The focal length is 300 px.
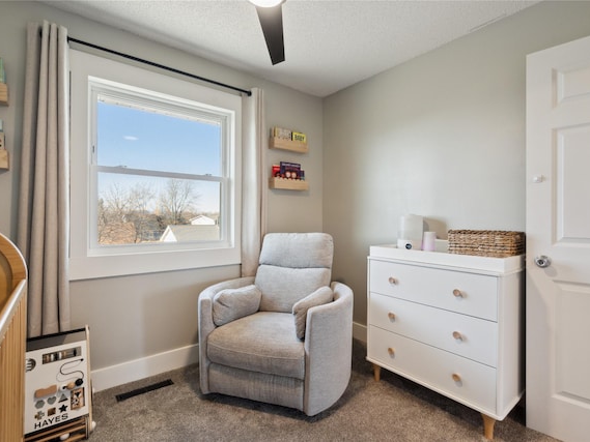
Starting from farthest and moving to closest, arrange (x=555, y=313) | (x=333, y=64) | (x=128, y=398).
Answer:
(x=333, y=64) > (x=128, y=398) > (x=555, y=313)

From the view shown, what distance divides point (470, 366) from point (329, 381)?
80 cm

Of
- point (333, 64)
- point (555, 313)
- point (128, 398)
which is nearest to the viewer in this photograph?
point (555, 313)

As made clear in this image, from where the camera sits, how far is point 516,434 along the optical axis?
1.62m

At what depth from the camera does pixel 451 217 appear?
2246 millimetres

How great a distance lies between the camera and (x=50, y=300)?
1.85m

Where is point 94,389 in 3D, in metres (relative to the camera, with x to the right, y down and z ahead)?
(-1.35, 1.14, 2.09)

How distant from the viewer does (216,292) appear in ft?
7.48

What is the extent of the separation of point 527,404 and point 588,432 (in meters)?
0.25

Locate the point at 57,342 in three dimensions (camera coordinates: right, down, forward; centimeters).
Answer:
(-135, 69, 177)

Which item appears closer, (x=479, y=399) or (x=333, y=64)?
(x=479, y=399)

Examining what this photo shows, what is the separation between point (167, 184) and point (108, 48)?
3.31 feet

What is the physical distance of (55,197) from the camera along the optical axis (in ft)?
6.10

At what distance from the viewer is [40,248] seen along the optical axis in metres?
1.83

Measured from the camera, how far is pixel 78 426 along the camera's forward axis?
1663 mm

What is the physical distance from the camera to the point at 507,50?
1949 mm

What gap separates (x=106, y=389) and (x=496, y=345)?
2461mm

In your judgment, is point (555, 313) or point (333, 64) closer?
point (555, 313)

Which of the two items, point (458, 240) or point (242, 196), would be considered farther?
point (242, 196)

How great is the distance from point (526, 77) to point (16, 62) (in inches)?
118

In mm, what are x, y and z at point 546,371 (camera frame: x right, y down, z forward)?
(1363, 813, 1590)

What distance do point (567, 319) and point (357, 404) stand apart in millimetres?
1278

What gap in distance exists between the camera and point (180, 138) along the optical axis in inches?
102
